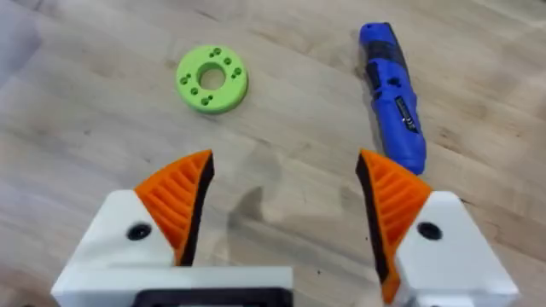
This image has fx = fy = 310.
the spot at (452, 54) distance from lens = 43cm
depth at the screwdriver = 36cm
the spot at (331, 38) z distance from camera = 42cm
